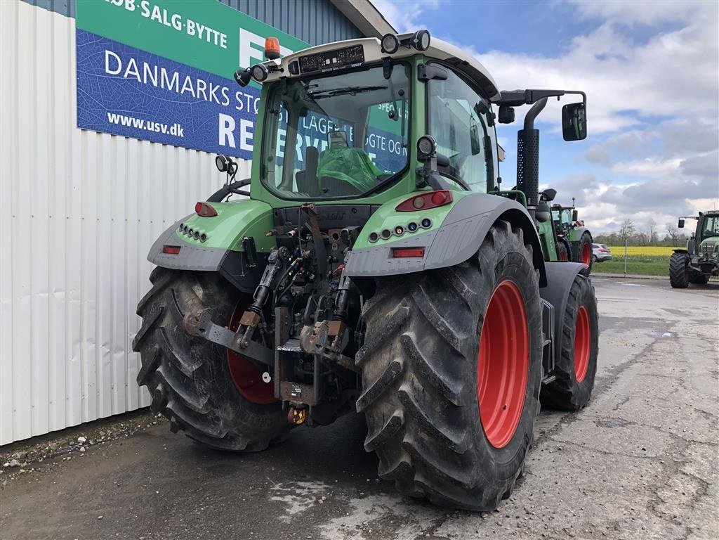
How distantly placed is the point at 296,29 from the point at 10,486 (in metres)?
5.78

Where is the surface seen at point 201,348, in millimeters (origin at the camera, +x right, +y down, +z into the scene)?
(-1006, 497, 3545)

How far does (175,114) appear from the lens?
5301 millimetres

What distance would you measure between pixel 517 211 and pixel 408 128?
85 cm

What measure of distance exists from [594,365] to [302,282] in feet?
10.8

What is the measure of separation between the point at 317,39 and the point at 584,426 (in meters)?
5.80

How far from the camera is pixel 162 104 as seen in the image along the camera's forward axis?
204 inches

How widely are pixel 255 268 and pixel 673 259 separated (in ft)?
65.2

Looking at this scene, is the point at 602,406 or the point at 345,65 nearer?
the point at 345,65

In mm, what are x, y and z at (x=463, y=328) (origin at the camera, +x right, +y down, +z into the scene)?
(508, 287, 2734)

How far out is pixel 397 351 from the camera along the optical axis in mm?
2721

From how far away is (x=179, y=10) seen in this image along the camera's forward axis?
17.5ft

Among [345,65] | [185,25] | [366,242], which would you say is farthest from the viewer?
[185,25]

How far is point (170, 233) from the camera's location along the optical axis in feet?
12.4

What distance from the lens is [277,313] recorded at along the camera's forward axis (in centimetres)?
332

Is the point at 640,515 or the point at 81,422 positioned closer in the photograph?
the point at 640,515

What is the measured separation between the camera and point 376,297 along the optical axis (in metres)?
2.87

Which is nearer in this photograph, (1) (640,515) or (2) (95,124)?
(1) (640,515)

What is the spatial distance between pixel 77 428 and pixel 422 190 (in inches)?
134

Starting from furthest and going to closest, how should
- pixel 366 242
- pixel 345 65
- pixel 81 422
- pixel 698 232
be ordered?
pixel 698 232 > pixel 81 422 > pixel 345 65 > pixel 366 242

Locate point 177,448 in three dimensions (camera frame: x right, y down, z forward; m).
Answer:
(-1.37, 1.34, 4.19)

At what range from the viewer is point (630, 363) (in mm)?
7160

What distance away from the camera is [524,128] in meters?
4.82
